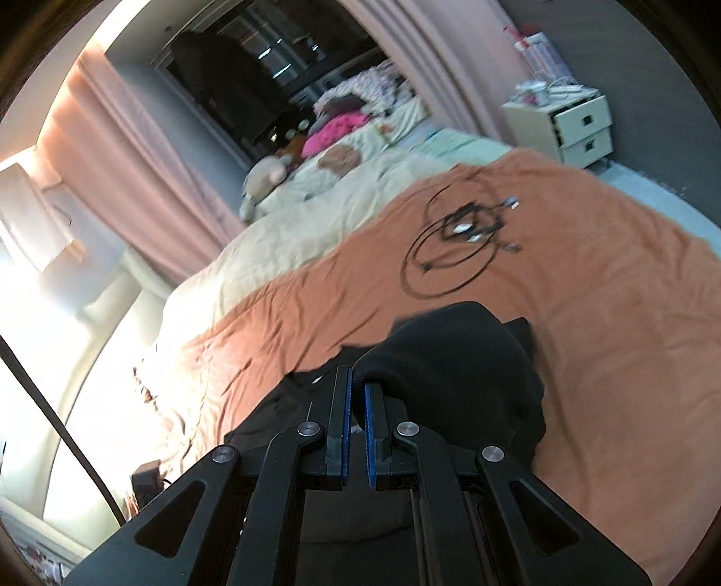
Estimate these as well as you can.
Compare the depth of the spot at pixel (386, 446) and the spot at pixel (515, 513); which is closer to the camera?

spot at pixel (515, 513)

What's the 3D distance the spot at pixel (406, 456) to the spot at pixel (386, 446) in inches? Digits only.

0.3

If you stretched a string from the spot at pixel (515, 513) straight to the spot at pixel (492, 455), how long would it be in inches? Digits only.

0.9

